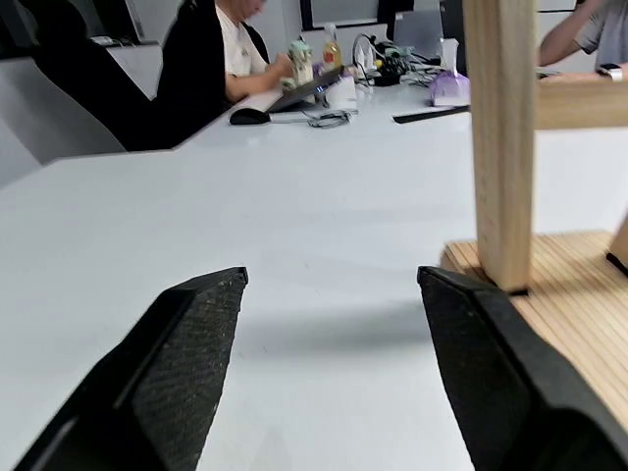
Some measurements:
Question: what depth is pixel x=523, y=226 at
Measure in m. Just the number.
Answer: 0.173

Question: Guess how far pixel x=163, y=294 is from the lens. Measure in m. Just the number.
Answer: 0.071

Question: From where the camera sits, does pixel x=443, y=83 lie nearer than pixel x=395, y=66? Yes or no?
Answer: yes

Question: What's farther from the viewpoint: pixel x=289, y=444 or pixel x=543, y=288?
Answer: pixel x=543, y=288

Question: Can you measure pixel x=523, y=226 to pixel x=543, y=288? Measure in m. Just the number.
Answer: 0.054

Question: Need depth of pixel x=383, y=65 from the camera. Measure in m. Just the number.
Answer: 1.224

